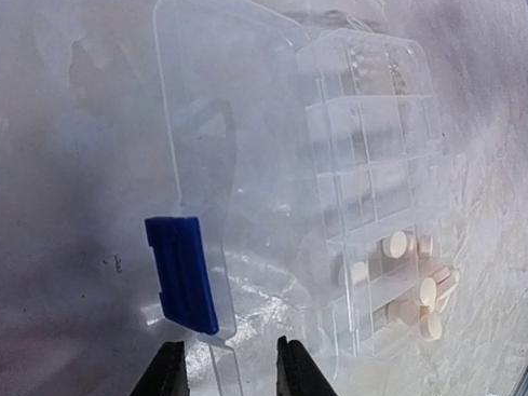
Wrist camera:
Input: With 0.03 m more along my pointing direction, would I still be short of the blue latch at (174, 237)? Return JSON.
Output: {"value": false}
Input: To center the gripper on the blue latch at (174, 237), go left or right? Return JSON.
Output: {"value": "left"}
